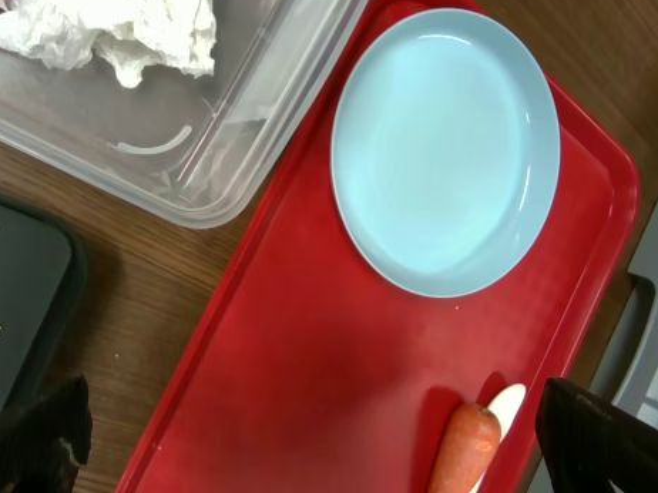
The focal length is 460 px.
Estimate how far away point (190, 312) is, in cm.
26.7
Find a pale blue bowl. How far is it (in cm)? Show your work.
Pixel: (447, 128)
Opposite edges: (445, 9), (445, 297)
Apparent span = 297 - 9 = 288 px
Physical span: about 18.8 cm
Distance from the camera = focal length * physical span / apparent span = 460 * 18.8 / 288 = 30.0 cm
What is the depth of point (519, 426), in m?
0.38
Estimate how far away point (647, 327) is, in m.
0.39
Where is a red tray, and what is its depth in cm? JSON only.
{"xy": [333, 364], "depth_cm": 30.7}
